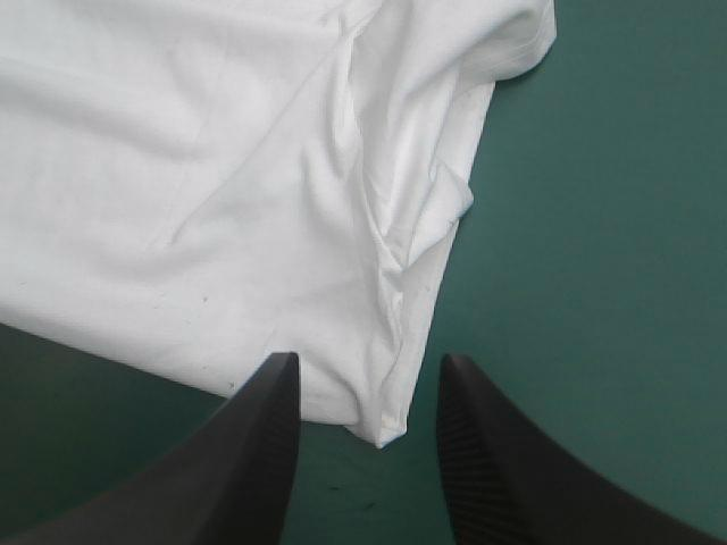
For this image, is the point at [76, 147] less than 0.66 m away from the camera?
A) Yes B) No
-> A
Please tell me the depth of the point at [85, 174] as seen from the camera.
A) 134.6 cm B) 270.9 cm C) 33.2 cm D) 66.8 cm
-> C
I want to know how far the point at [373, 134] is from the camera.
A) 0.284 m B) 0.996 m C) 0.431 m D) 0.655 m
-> A
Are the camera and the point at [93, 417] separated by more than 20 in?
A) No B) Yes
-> A
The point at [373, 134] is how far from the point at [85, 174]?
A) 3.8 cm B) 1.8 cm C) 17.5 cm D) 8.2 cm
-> C
